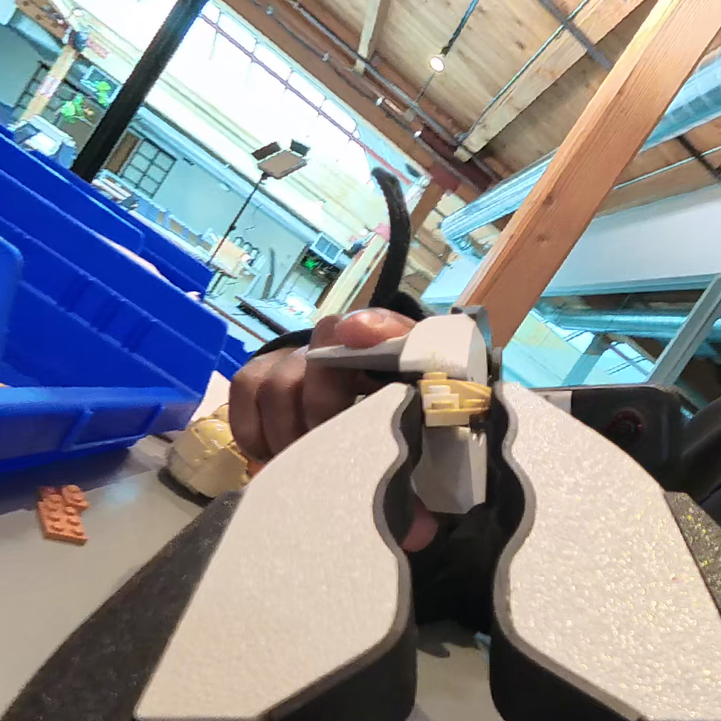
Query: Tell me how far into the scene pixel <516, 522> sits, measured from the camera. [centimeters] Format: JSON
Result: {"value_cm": 8.9}
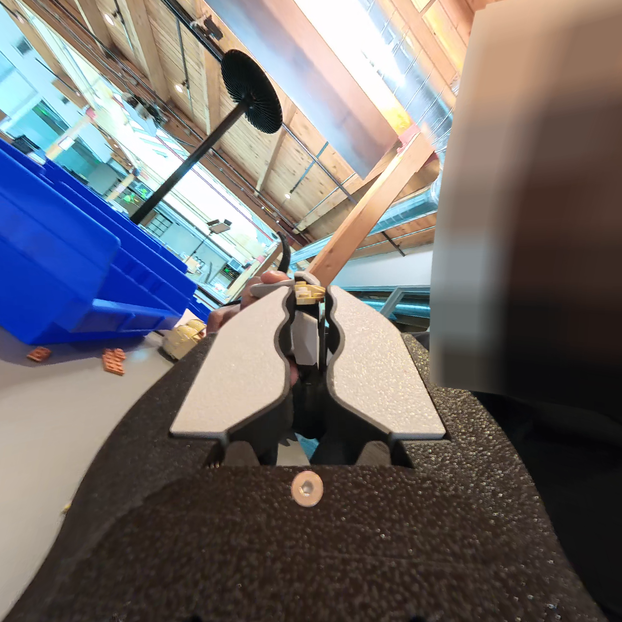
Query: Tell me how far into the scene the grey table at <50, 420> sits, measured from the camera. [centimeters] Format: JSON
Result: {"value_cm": 15.2}
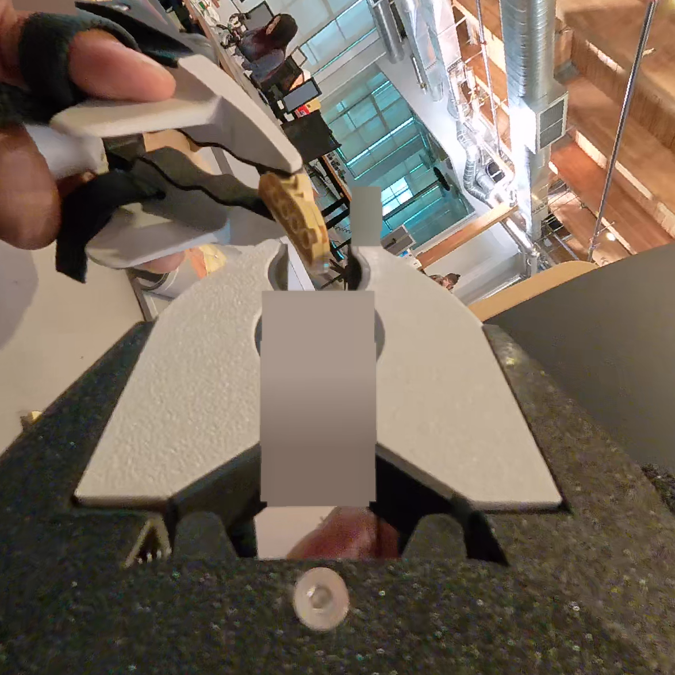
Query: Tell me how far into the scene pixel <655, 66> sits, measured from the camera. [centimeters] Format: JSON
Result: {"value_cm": 322.7}
